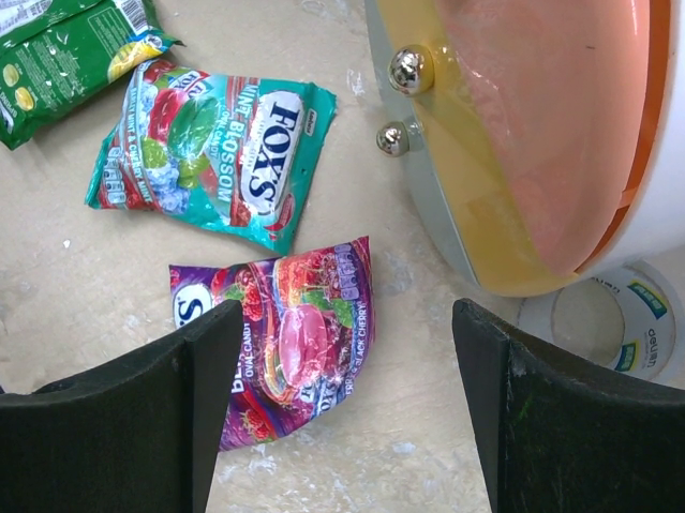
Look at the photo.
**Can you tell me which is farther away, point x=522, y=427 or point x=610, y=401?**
point x=522, y=427

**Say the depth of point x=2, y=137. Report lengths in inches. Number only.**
12.5

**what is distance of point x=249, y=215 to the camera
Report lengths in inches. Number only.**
11.9

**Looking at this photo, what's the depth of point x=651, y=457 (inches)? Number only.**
2.1

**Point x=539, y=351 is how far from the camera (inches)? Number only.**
3.7

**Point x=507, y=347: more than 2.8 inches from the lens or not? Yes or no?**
Yes.

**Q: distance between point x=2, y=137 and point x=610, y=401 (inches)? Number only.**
16.0

